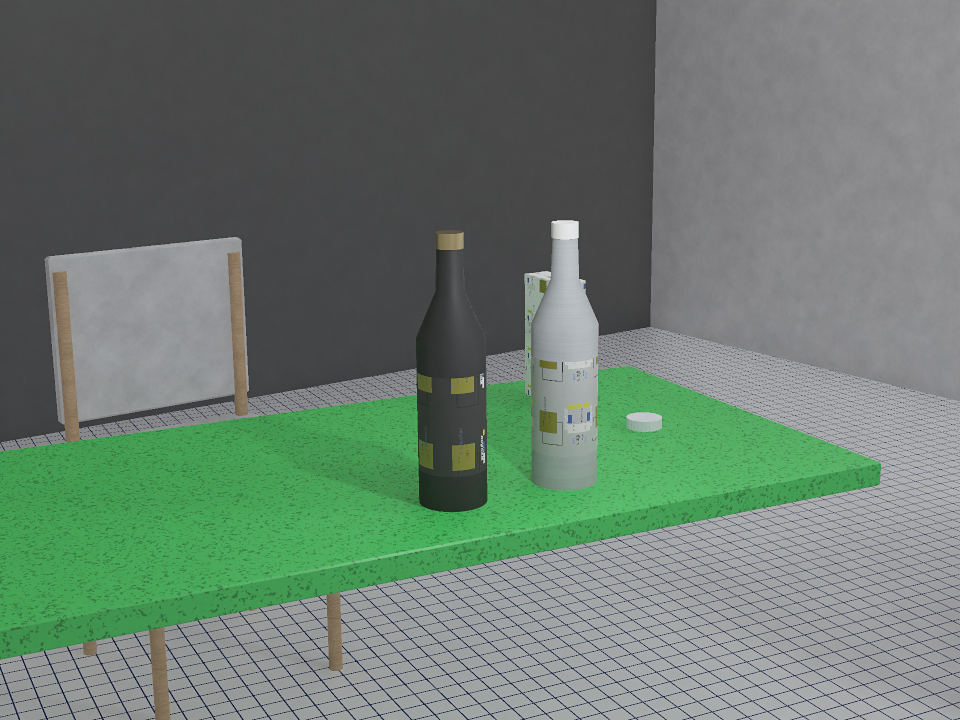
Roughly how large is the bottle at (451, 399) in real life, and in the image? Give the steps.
Physical size ≈ 30.5 cm
Endpoints: (448, 230), (453, 511)
Apparent size = √((453 - 448)² + (511 - 230)²) = 281 px
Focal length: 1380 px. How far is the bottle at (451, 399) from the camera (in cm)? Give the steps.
Depth = focal length × physical size / apparent size = 1380 × 30.5 / 281 = 149.8 cm
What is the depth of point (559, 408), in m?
1.551
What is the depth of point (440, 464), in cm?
149.6
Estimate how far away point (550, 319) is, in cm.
153.6
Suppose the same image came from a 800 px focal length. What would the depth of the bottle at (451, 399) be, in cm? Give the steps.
Depth = focal length × physical size / apparent size = 800 × 30.5 / 281 = 86.8 cm
